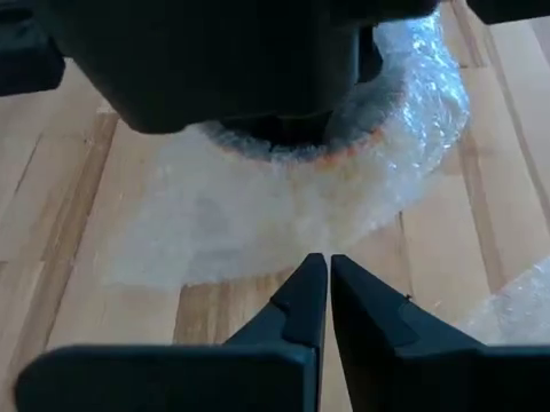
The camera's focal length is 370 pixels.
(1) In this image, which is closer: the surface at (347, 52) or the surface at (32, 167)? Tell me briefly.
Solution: The surface at (347, 52) is closer to the camera.
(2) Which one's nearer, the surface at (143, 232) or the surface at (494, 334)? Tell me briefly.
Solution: The surface at (494, 334) is nearer.
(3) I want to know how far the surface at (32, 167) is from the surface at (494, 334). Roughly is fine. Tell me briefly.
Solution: Looks like 12 in.
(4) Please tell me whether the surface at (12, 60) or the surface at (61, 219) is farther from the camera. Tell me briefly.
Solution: The surface at (61, 219), it's more distant.
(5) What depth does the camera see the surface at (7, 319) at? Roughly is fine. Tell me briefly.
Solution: It's roughly 9 in from the lens.
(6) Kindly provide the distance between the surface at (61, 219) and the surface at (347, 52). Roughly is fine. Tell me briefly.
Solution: Somewhere around 10 in.
